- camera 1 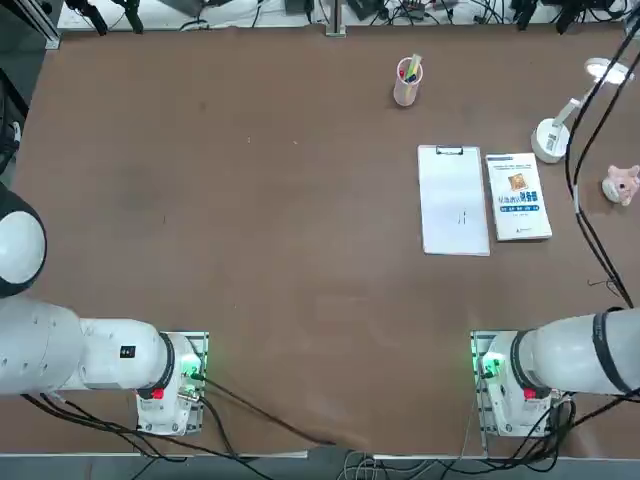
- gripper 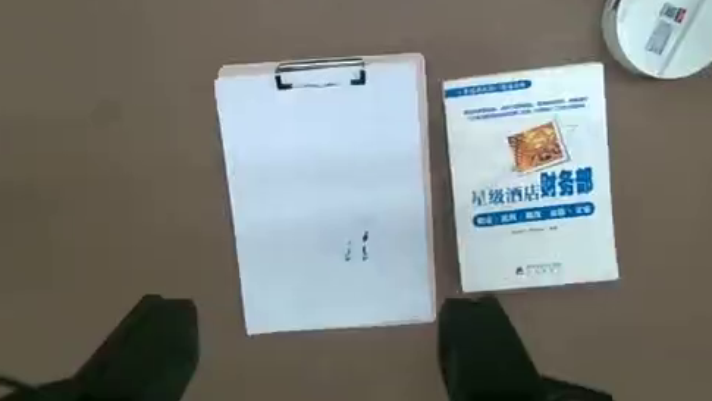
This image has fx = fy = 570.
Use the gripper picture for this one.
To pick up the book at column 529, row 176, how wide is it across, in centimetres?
about 17.1 centimetres
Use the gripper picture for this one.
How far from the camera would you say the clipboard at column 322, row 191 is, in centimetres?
about 62.8 centimetres
